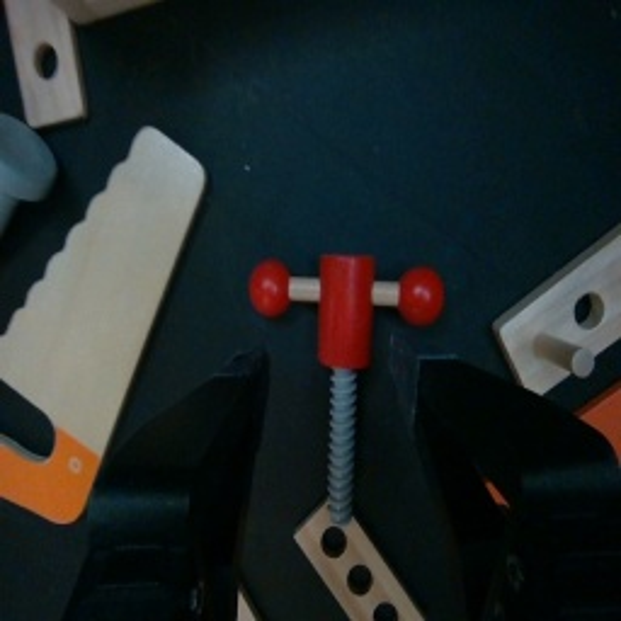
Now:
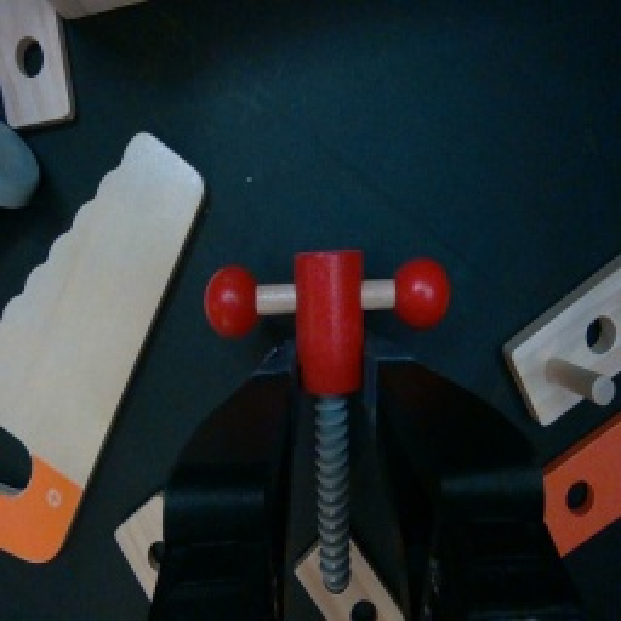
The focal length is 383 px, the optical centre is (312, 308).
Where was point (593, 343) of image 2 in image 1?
[582, 318]
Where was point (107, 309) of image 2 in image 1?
[119, 292]
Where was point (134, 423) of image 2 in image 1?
[145, 397]
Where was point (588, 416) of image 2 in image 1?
[576, 390]
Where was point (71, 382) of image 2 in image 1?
[88, 359]
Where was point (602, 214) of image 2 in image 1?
[591, 192]
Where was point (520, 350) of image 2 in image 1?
[508, 326]
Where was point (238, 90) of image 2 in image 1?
[236, 84]
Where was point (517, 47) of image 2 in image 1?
[505, 29]
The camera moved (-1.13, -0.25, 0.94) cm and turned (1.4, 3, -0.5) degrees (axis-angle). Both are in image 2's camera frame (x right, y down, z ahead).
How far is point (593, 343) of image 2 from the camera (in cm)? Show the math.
In image 1: (582, 318)
Lens distortion: small, but non-square pixels can throw off triangulation
Depth ≈ 16.6 cm
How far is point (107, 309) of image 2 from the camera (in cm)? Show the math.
In image 1: (119, 292)
Lens distortion: small
Without the rotation = (119, 292) rotated by (-1.4, -3, 0.5) degrees = (93, 299)
Parallax in x = 93 - 107 = -14 px
Pixels from centre = 93 - 312 = -219 px
Depth = (focal length × move right - pixels from centre × move ahead) / parallax = (383 × (-1.13) - (-219) × 0.94) / (-14) = (-432.79 - (-205.86)) / (-14) = -226.93 / (-14) = 16.2 cm
